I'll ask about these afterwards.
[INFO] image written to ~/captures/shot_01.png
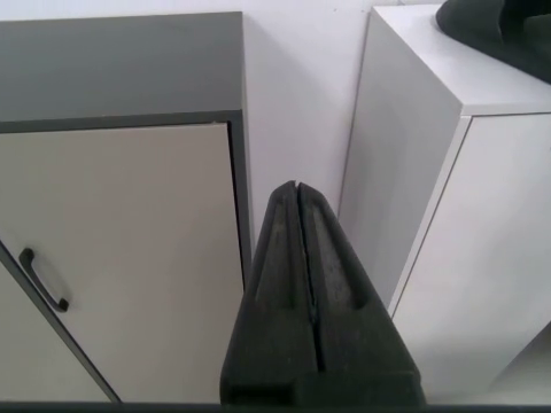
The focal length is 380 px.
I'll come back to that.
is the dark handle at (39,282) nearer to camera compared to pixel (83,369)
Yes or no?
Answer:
yes
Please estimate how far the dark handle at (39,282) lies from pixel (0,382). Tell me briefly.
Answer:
roughly 14.1 inches
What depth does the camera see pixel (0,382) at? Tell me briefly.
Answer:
24.7 inches, roughly.
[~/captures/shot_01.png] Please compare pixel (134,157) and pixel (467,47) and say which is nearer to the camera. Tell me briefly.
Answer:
Pixel (134,157).
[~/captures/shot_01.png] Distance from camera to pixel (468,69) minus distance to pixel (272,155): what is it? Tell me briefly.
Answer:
Just about -13.2 inches.
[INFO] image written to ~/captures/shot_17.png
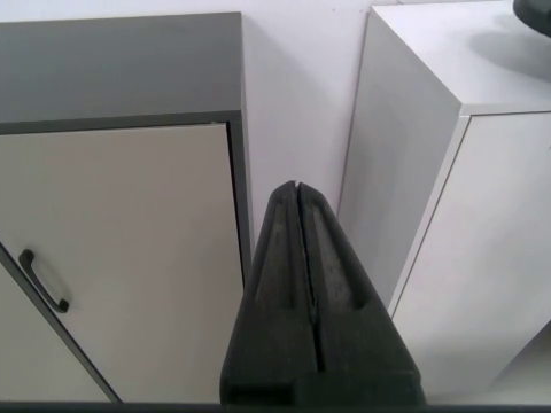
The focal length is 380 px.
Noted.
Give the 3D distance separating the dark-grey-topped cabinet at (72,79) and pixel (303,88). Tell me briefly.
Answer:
About 14.4 inches apart.
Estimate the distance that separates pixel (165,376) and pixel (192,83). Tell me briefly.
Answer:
approx 20.1 inches
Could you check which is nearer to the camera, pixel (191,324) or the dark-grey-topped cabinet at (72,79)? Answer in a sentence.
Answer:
The dark-grey-topped cabinet at (72,79) is the nearer one.
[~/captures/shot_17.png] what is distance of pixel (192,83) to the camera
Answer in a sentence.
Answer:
It's roughly 13.4 inches from the lens.
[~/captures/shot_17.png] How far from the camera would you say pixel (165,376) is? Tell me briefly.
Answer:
25.0 inches.
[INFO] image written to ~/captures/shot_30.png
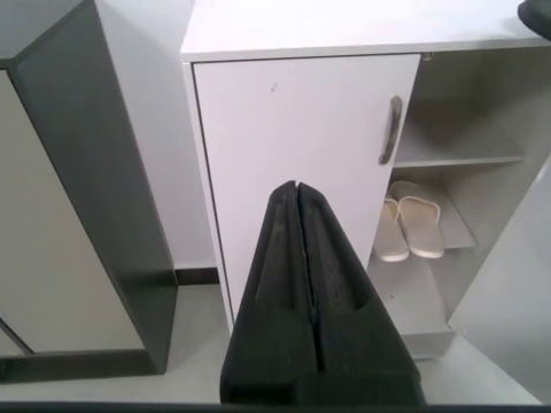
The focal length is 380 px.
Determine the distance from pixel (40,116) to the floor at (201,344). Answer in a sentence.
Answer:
I get 30.0 inches.
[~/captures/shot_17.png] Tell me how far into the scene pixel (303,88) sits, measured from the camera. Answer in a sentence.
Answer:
The depth is 24.5 inches.
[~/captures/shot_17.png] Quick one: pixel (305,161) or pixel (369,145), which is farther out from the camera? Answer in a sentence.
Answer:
Pixel (305,161) is the farther one.
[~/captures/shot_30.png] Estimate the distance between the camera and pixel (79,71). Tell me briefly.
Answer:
Looks like 22.5 inches.
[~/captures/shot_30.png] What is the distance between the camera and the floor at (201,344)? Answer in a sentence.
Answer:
It's about 40.9 inches away.
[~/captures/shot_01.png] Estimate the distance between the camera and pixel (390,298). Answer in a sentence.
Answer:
Pixel (390,298) sits about 20.5 inches away.
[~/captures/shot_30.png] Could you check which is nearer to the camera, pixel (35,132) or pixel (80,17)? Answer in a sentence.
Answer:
Pixel (35,132) is in front.
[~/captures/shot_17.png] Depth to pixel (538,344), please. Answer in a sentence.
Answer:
I'd estimate 34.6 inches.
